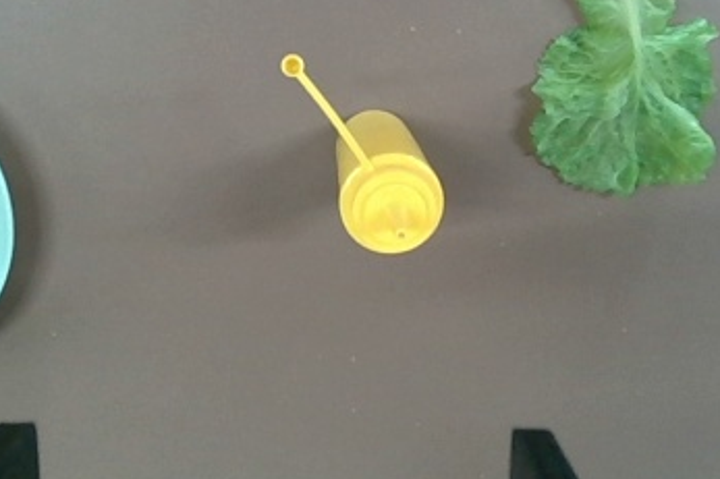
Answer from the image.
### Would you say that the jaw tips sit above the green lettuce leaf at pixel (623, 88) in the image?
No

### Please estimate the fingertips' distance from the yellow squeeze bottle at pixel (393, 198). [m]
~0.199 metres

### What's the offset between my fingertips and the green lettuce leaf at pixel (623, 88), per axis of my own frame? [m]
Right 0.185 metres, up 0.062 metres, forward 0.321 metres

